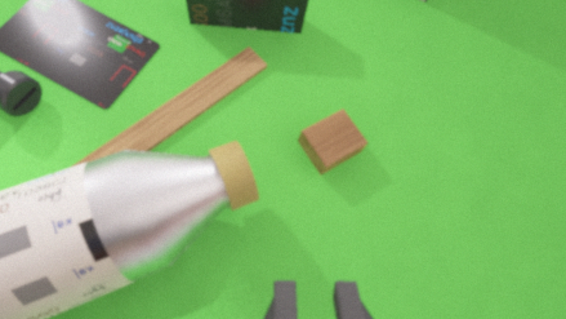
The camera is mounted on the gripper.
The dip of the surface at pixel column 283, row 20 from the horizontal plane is 90 deg.
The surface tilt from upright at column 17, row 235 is 87 deg.
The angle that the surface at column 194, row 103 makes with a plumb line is 90 deg.
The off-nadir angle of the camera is 22 deg.
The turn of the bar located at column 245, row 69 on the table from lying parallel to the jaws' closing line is 43 deg.
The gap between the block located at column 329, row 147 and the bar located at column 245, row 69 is 4.8 cm.
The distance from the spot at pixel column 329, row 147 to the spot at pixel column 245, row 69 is 7.2 cm.
